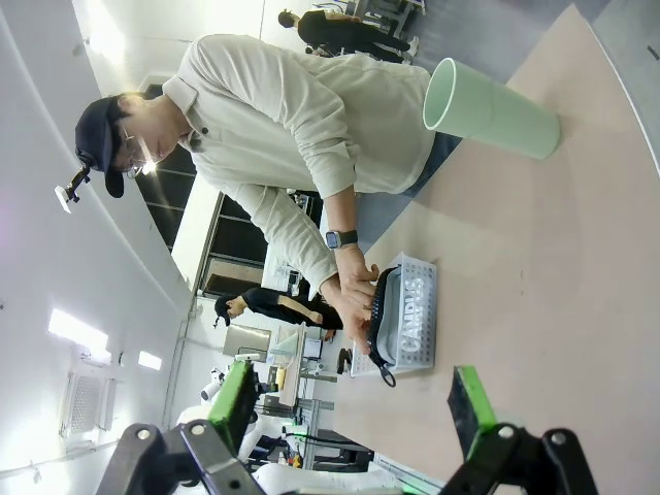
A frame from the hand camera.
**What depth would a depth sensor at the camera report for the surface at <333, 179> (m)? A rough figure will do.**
0.70m

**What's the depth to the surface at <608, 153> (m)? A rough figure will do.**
0.28m

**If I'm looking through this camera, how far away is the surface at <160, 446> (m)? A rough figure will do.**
0.09m

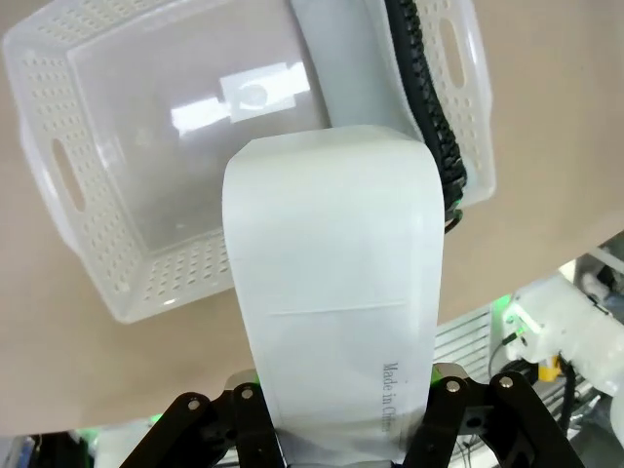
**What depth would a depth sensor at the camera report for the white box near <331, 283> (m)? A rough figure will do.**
0.08m

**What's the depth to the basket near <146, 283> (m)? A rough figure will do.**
0.24m

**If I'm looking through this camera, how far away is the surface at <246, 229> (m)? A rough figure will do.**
0.07m

